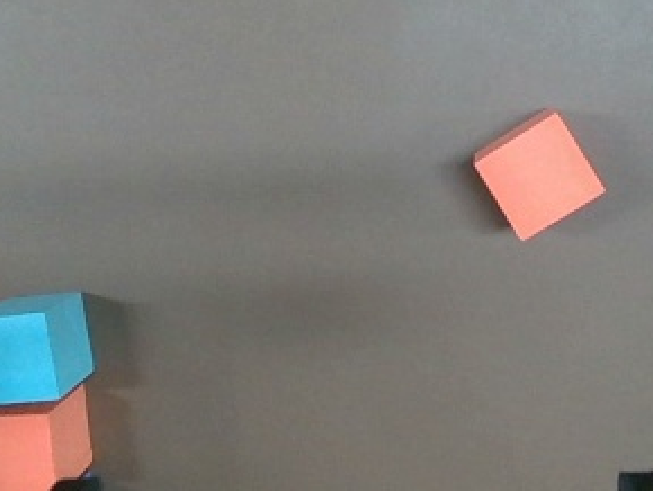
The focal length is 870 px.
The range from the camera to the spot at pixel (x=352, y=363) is 64.3 centimeters.
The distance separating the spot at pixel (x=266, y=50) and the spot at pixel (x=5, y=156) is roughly 20.6 centimeters.
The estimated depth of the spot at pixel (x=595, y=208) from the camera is 59.3 centimeters.
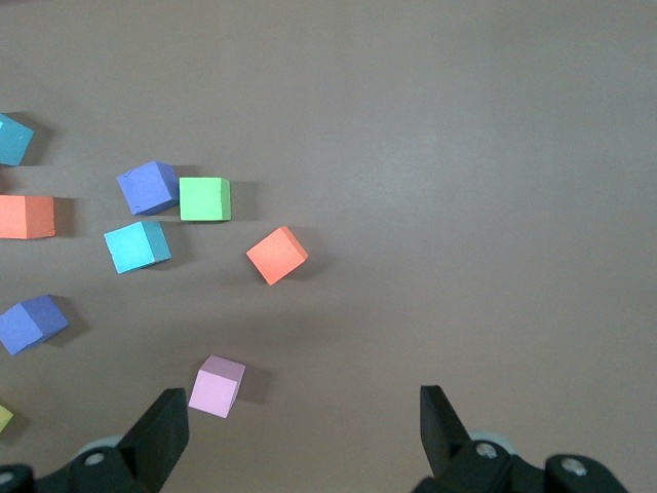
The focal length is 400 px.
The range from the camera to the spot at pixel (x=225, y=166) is 61.2 centimeters.
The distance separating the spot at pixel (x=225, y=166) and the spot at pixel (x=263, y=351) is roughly 29.7 centimeters.
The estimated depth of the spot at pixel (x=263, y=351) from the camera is 63.6 centimeters.
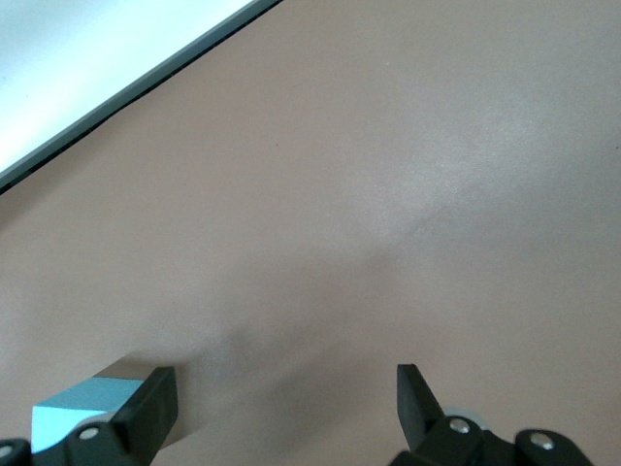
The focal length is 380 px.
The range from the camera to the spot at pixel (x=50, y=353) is 32.7 centimeters.
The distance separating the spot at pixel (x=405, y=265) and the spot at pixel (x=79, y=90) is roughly 32.5 centimeters.
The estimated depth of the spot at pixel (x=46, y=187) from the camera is 32.9 centimeters.
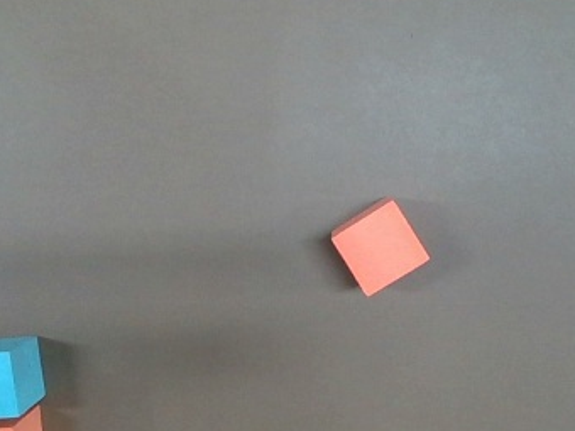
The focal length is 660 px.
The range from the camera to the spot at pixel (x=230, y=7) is 60.1 centimeters.
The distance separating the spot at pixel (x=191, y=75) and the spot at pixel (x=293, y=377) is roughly 29.9 centimeters.
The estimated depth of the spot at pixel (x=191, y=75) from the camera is 60.7 centimeters.
